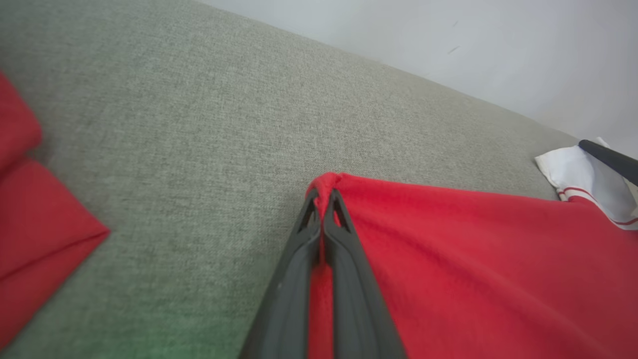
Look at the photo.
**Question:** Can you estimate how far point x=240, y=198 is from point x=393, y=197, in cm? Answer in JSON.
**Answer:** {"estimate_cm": 7.6}

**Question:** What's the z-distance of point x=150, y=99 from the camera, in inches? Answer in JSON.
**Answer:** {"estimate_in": 3.9}

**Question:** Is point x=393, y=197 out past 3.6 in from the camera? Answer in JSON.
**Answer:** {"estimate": true}

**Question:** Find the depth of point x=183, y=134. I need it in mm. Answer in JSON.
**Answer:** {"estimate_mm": 97}

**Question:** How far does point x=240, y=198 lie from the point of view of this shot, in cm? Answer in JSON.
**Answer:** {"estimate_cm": 9.4}

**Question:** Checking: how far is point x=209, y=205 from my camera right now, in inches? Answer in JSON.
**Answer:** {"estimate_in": 3.5}

